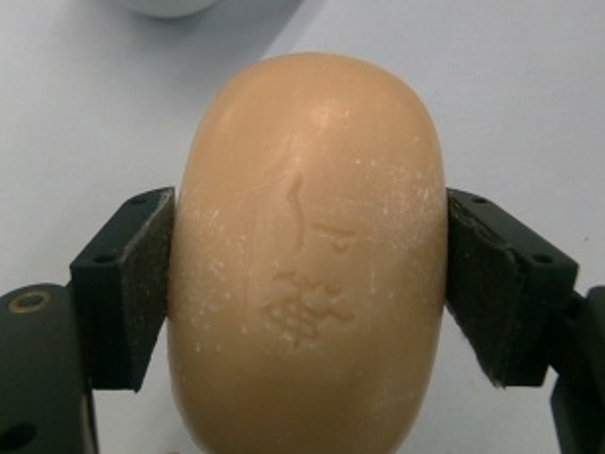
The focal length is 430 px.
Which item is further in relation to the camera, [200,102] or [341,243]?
[200,102]

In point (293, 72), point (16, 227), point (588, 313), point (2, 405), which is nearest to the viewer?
point (2, 405)

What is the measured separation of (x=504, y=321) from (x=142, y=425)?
141 millimetres

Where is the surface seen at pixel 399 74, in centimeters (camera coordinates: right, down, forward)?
(4.2, -6.6, 19.1)

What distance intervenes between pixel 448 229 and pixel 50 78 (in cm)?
17.8

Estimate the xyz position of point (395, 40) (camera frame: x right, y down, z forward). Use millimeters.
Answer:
(41, -82, 193)

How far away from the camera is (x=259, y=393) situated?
0.266ft

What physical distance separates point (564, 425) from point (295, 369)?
0.04 meters

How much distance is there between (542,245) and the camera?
81 millimetres

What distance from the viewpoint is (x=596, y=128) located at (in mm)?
193

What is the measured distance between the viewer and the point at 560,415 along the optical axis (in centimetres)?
7.5

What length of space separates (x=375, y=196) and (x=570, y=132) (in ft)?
0.50

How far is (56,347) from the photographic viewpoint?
60mm

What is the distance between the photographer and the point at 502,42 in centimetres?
19.6

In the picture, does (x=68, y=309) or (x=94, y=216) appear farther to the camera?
(x=94, y=216)

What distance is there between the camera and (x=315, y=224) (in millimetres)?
81

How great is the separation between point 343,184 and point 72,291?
2.06 inches

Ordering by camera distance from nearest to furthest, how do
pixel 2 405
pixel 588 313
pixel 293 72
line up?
1. pixel 2 405
2. pixel 588 313
3. pixel 293 72

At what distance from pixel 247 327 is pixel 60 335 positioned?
0.103 feet

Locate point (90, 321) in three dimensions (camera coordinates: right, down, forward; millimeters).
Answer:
(-37, 16, 73)

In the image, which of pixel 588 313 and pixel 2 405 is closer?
pixel 2 405

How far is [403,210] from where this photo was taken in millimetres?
87

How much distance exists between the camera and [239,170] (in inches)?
3.36
